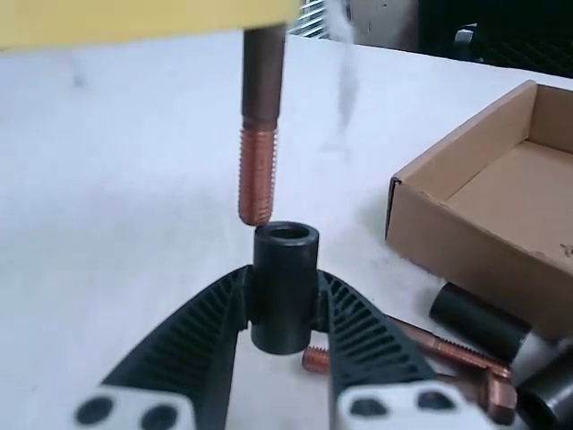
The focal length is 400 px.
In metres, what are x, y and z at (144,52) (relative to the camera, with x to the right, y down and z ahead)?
(-0.188, -0.203, 0.505)

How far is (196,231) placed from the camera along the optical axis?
0.813 ft

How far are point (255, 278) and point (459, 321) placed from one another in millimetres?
100

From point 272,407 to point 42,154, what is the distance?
0.290 meters

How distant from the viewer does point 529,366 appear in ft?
0.544

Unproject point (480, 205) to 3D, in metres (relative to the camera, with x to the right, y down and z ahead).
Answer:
(0.109, -0.006, 0.240)

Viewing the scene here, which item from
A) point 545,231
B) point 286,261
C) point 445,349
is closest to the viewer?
point 286,261

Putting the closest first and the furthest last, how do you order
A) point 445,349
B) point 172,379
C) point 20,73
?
1. point 172,379
2. point 445,349
3. point 20,73

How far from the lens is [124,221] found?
260 mm

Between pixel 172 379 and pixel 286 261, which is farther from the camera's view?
pixel 286 261

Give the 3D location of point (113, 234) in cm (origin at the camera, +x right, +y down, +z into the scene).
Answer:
(-11.4, 1.2, 25.2)

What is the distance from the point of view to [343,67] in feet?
1.379

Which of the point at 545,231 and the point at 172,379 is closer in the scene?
the point at 172,379

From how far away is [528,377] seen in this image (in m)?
0.153

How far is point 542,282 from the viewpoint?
0.158 m

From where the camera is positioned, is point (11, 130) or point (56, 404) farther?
point (11, 130)

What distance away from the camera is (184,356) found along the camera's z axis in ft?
0.292

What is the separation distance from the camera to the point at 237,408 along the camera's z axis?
0.166 meters

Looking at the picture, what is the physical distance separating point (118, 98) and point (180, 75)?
70 mm

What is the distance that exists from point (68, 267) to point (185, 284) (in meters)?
0.074

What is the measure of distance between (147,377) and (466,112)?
322mm

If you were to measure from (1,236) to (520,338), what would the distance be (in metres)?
0.295

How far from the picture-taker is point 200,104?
381 mm
